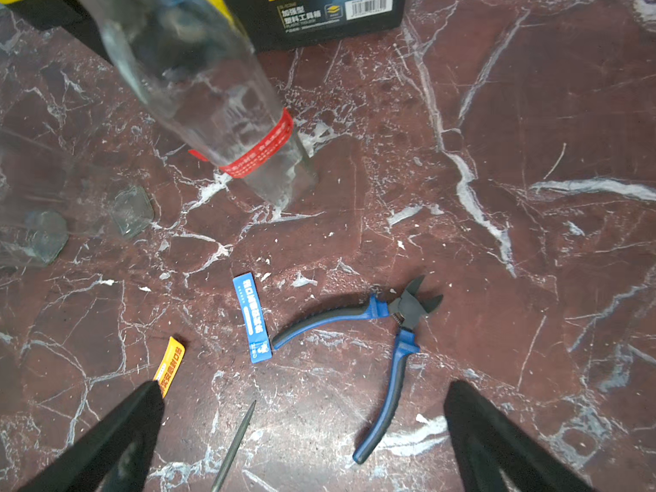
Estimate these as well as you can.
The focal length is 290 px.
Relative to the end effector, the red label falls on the left.
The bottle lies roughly 12.2 centimetres from the fingertips.
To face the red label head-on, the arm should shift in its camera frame up.
